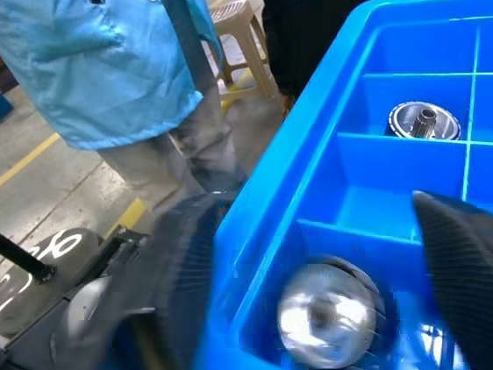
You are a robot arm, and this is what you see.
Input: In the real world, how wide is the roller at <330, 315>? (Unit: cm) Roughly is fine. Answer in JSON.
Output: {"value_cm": 3}
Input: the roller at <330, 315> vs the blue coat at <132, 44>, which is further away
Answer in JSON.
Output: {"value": "blue coat"}
